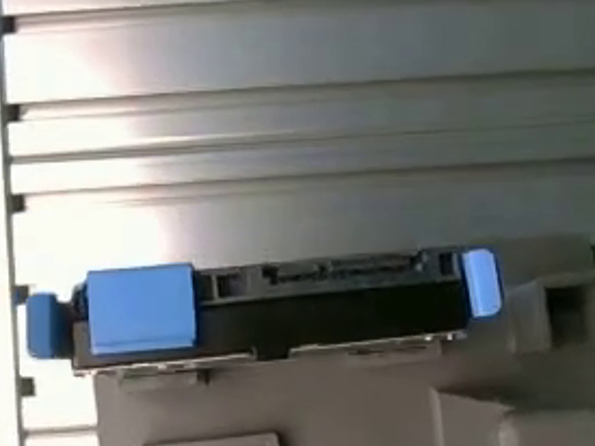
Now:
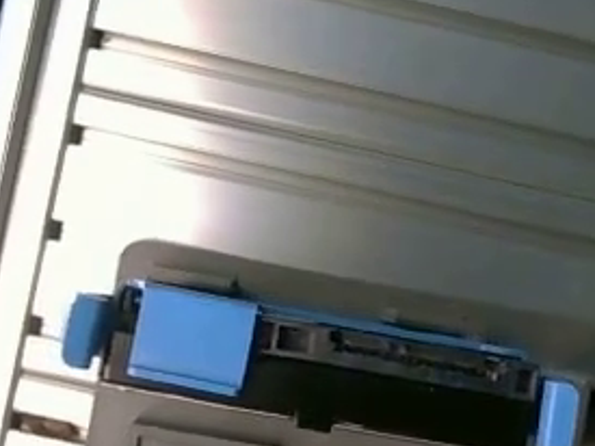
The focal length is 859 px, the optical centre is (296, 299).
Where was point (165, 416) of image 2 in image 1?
[167, 434]
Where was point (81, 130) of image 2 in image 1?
[21, 199]
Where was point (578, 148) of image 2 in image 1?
[475, 84]
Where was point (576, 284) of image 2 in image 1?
[511, 206]
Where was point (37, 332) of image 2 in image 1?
[31, 393]
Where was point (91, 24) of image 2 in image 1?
[5, 101]
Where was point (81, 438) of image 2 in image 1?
out of view
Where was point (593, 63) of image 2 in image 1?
[465, 6]
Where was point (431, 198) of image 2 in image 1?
[355, 167]
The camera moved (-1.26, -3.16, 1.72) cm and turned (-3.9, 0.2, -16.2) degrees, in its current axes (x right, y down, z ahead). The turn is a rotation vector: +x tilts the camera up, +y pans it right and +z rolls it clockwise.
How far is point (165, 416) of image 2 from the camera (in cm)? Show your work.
Same point in image 1: (167, 434)
Lens distortion: small
With the camera's turn undone = (167, 434) rotated by (3.9, -0.2, 16.2) degrees = (141, 334)
Disparity in y = 334 - 416 = -82 px
Pixels from centre = 334 - 299 = 35 px
Depth = (focal length · move down - pixels from centre · move ahead) / disparity = (859 · (-3.16) - 35 · 1.72) / (-82) = (-2714.44 - 60.2) / (-82) = -2774.64 / (-82) = 33.8 cm
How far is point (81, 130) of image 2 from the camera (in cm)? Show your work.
Same point in image 1: (21, 199)
Lens distortion: small
With the camera's turn undone = (21, 199) rotated by (3.9, -0.2, 16.2) degrees = (62, 65)
Disparity in y = 65 - 130 = -65 px
Pixels from centre = 65 - 299 = -234 px
Depth = (focal length · move down - pixels from centre · move ahead) / disparity = (859 · (-3.16) - (-234) · 1.72) / (-65) = (-2714.44 - (-402.48)) / (-65) = -2311.96 / (-65) = 35.6 cm
